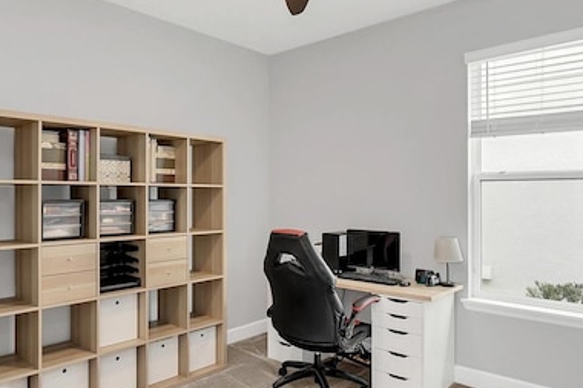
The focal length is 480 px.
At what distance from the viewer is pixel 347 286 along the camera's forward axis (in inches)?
139

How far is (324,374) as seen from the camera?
11.0ft

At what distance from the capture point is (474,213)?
359 centimetres

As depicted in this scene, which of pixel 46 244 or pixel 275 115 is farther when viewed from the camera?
pixel 275 115

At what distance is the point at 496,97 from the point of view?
3.52 metres

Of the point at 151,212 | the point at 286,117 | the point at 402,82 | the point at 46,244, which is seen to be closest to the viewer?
the point at 46,244

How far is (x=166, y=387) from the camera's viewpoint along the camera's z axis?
10.6 ft

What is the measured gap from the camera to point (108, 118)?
337 centimetres

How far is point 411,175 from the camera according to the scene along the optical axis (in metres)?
3.84

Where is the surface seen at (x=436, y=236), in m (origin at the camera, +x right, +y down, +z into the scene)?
(1.05, 0.32, 3.72)

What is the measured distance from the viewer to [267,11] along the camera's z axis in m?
3.68

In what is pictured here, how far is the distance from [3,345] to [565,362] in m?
3.45

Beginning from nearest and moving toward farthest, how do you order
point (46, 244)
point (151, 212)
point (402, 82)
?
point (46, 244) < point (151, 212) < point (402, 82)

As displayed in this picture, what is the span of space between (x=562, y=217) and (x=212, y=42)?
9.77 ft

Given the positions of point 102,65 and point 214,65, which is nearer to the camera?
point 102,65

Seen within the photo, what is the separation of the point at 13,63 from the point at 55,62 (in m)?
0.28

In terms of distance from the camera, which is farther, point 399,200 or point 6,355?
point 399,200

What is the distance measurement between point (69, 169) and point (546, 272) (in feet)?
10.2

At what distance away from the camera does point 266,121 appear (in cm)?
476

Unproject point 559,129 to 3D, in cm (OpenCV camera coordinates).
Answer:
(168, -41, 327)

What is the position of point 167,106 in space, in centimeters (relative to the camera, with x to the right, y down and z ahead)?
(-101, -71, 381)

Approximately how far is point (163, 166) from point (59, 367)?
1464 mm

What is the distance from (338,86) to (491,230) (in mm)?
1706
